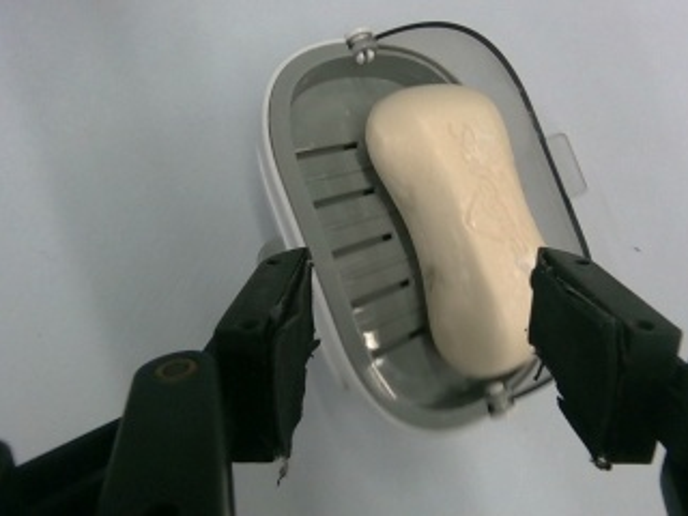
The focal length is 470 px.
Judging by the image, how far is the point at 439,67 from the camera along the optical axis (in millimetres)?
185

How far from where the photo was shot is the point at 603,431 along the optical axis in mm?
71

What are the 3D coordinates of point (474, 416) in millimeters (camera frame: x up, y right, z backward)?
(-56, 46, -162)

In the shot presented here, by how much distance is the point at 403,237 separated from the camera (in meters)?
0.17

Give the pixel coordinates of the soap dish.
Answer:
(306, 162)

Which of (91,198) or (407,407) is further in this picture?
(91,198)

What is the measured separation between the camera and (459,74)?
0.611 feet

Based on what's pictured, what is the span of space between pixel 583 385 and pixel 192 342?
5.90 inches

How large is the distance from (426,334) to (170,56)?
15.0cm

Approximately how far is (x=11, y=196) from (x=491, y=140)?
0.18 meters

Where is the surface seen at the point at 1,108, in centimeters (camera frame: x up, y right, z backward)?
(5.8, -13.3, -19.2)

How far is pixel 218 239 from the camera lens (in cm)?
19.0

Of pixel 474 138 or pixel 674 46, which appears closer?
pixel 474 138

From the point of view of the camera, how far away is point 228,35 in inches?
7.68

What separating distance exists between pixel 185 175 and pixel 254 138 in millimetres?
31

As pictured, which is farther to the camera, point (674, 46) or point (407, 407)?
point (674, 46)

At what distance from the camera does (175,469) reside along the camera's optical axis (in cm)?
5.3

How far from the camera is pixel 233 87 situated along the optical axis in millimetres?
194
